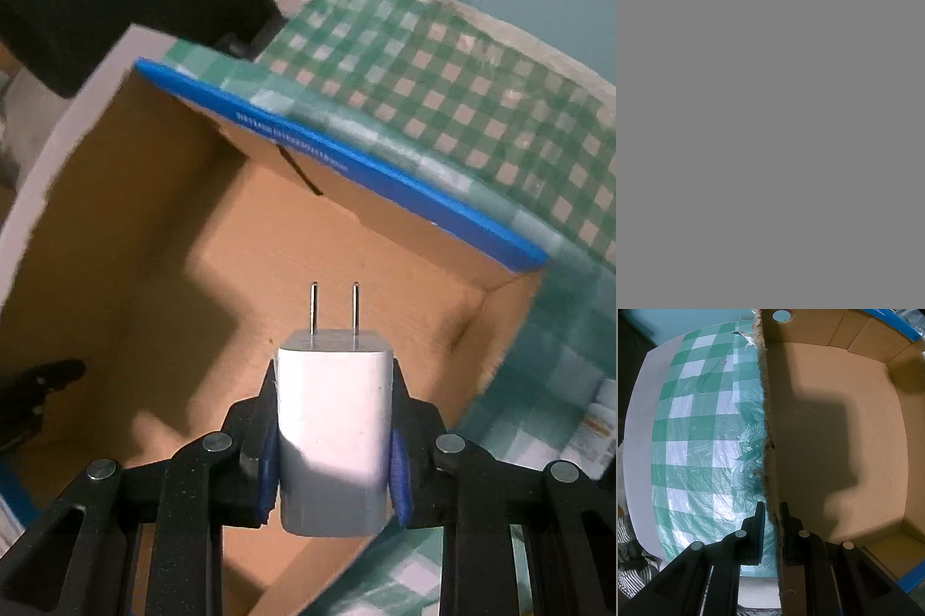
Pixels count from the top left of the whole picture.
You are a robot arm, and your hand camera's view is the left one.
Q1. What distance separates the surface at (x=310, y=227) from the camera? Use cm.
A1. 25.0

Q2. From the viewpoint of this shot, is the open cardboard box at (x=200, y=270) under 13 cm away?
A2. No.

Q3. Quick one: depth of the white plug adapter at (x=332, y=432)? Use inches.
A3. 3.4

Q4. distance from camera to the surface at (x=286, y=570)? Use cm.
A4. 23.4

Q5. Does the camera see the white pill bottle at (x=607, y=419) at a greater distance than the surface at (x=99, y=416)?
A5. No.

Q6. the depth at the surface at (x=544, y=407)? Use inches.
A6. 7.9

